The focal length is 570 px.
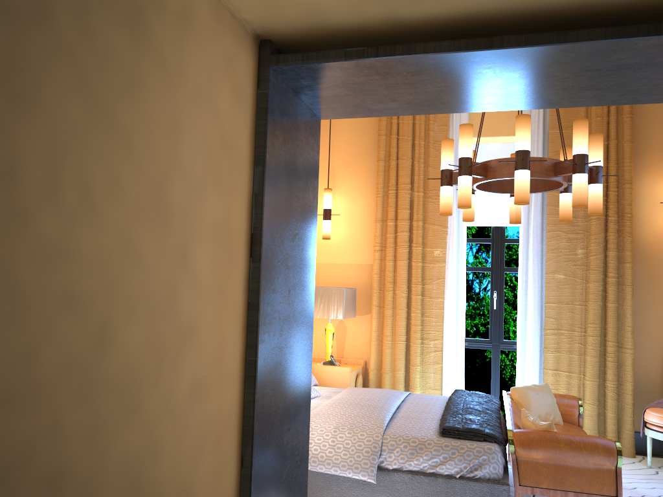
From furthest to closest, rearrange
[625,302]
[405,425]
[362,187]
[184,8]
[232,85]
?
[362,187]
[625,302]
[405,425]
[232,85]
[184,8]

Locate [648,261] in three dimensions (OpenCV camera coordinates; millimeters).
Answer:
(2953, 11, 5348)

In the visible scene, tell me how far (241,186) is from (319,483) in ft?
7.87

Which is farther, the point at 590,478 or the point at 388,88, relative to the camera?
the point at 590,478

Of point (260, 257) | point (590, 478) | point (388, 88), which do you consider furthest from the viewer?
point (590, 478)

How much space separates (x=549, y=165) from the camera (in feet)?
11.8

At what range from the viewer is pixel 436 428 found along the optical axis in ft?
11.9

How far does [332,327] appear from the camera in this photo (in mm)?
5638

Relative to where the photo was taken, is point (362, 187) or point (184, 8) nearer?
point (184, 8)

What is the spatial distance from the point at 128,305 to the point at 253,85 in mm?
907

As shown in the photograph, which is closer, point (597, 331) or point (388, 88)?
point (388, 88)

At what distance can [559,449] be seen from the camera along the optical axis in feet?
10.8

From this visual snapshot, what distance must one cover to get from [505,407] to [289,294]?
2.51m

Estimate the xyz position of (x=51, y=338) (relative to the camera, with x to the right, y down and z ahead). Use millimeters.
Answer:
(-490, 137, 1004)

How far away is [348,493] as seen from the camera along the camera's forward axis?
348 centimetres

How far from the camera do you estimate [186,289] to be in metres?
1.44

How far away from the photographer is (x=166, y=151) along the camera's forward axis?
1.35 meters

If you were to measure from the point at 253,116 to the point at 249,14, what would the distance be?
0.98ft

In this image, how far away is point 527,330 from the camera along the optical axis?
18.1 feet

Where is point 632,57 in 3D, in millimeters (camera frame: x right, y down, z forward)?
(881, -594, 1682)

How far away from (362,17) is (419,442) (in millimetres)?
2550

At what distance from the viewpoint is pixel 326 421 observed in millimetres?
3689

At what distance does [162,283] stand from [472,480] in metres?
2.60
